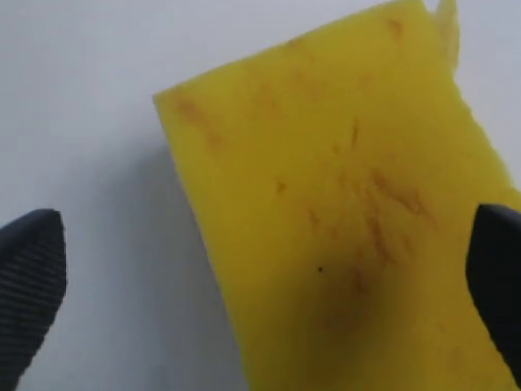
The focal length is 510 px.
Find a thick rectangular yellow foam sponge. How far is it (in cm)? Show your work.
Location: (347, 214)
Edges: (216, 277), (511, 181)
Size in the image = sqrt((511 - 216)**2 + (277 - 181)**2) = 310 px
Physical size ~ 9.2 cm
Distance from the camera = focal length * physical size / size in the image = 510 * 9.2 / 310 = 15.1 cm
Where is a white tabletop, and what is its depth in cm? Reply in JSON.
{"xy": [91, 28], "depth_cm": 24.5}
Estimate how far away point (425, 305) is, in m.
0.146
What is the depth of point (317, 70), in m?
0.162
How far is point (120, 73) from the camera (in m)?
0.239
